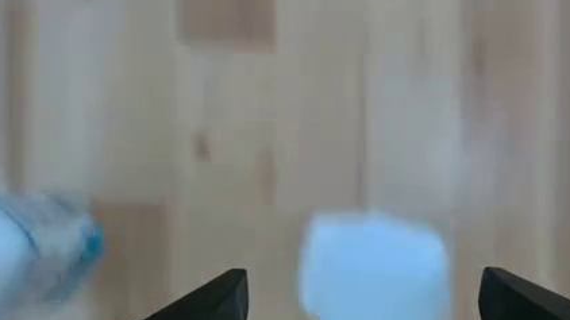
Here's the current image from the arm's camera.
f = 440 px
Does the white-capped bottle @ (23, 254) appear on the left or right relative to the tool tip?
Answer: left
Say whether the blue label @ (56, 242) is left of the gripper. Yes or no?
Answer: Yes
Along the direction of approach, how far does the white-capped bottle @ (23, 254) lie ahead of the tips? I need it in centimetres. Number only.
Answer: 4.6
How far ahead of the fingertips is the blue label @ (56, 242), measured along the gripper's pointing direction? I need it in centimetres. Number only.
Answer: 6.3
